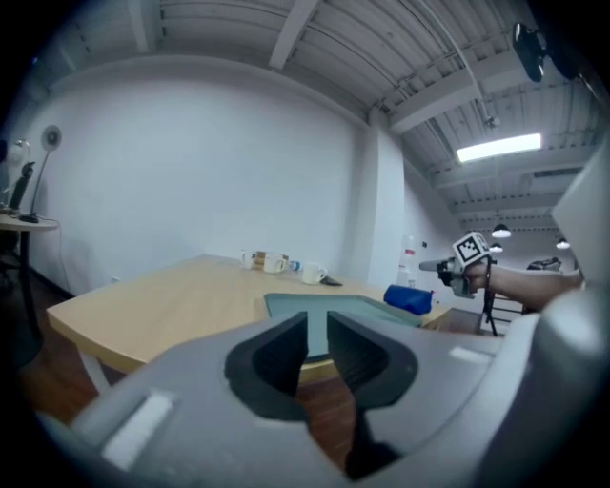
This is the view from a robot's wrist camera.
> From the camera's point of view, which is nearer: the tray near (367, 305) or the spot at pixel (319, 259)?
the tray near (367, 305)
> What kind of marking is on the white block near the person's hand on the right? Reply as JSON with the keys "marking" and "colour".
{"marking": "square fiducial tag", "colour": "black"}
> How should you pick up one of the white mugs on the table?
Grip it gently, keeping it upright.
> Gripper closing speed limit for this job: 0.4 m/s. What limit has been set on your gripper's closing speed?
0.4 m/s
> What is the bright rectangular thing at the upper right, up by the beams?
It is a lit ceiling light panel.
